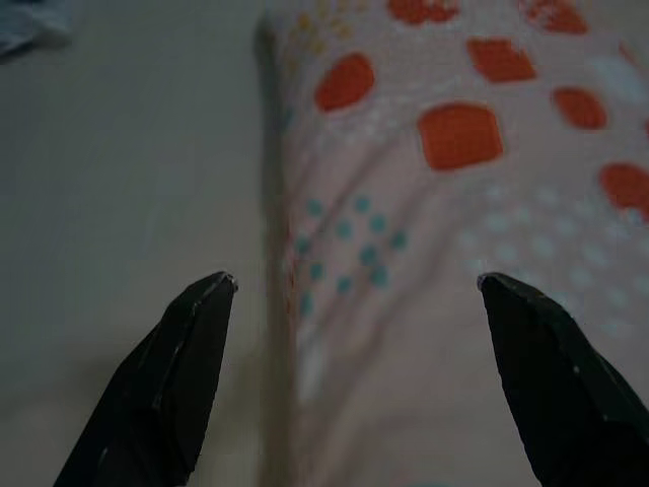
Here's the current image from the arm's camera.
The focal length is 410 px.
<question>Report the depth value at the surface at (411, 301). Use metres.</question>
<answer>0.249</answer>
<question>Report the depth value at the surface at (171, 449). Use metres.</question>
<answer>0.073</answer>
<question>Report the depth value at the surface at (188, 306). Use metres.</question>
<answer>0.085</answer>
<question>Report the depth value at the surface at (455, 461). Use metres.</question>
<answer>0.199</answer>
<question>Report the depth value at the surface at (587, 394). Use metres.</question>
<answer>0.068</answer>
